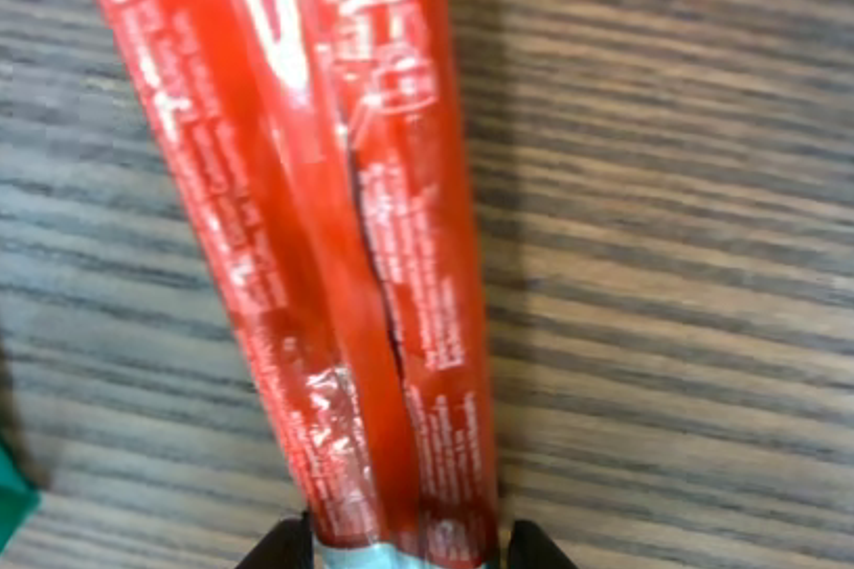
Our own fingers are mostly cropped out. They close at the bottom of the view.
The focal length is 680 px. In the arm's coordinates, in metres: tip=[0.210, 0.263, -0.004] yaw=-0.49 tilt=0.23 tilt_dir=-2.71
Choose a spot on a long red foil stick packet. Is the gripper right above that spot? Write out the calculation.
Long red foil stick packet: pixel (352, 243)
Where the gripper would land: (406, 553)
Error right in the picture ≈ -0.006 m
Error up in the picture ≈ 0.049 m
Picture right, in the arm's axes = (cos(yaw), sin(yaw)) = (cos(-0.49), sin(-0.49)) = (0.882, -0.471)
Picture up, in the arm's axes = (-sin(yaw), cos(yaw)) = (0.471, 0.882)
Move = error right × picture right + error up × picture up = -0.006 × (0.882, -0.471) + 0.049 × (0.471, 0.882) = (0.018, 0.046) m
New position = tip + move = (0.210, 0.263) + (0.018, 0.046) = (0.228, 0.309) m
Length of the move = √(0.018² + 0.046²) = 0.049 m
Lined up (within 0.02 m)? 0.049 ≥ 0.02, so no
